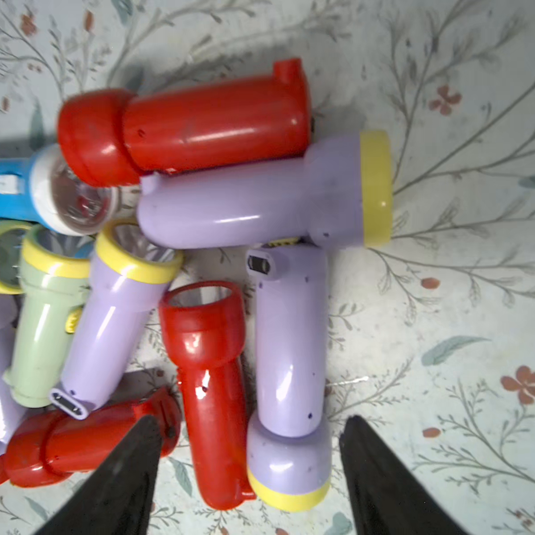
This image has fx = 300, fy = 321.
Suppose the picture is spun 180°: on which side of the red flashlight at column 210, row 393 does the lilac flashlight at column 292, row 342 land, right or left?
=> left
Which way, rightward or leftward in the camera's view, must the lilac flashlight at column 292, row 342 be slid to knock into the red flashlight at column 210, row 393?
=> leftward
